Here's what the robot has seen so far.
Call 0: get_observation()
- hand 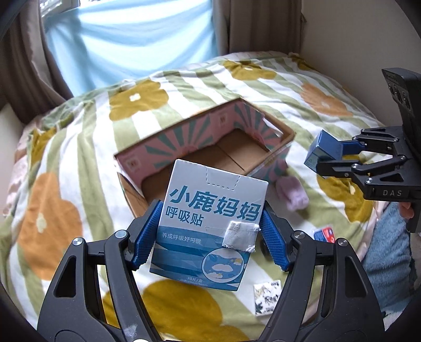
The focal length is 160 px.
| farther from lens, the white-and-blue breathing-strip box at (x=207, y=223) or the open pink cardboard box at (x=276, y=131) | open pink cardboard box |
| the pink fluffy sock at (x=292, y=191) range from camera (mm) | 288 |
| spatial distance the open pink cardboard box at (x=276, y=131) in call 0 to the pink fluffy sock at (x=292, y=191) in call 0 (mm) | 130 |
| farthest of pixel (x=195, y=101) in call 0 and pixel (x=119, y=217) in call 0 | pixel (x=195, y=101) in call 0 |
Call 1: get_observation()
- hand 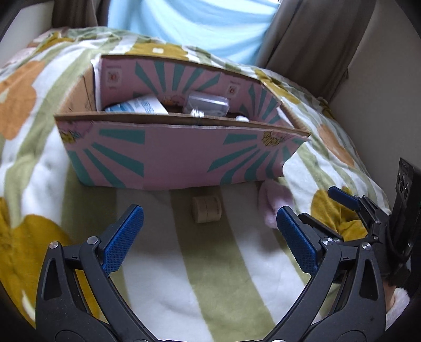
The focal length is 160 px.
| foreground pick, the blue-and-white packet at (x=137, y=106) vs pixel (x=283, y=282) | pixel (x=283, y=282) |
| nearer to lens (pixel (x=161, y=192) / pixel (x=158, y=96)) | pixel (x=161, y=192) |
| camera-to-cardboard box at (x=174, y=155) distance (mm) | 155 |
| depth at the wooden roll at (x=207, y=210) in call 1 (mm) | 179 |
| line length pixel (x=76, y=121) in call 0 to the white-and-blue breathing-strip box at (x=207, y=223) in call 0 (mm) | 658 |
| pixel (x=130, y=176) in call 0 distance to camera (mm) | 289 |
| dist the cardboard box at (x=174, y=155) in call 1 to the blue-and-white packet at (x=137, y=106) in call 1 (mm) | 120 |
